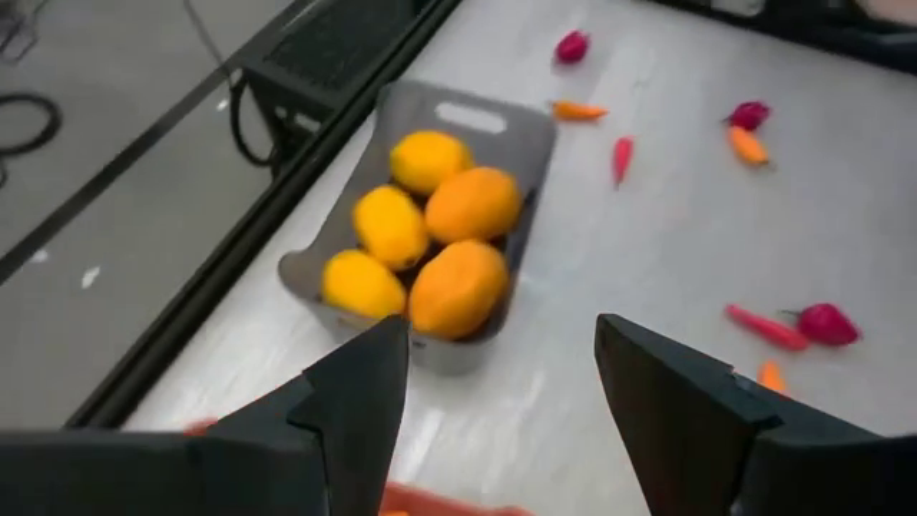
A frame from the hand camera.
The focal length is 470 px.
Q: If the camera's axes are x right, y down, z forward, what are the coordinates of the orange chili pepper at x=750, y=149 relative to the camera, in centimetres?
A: (27.0, -10.6, 43.2)
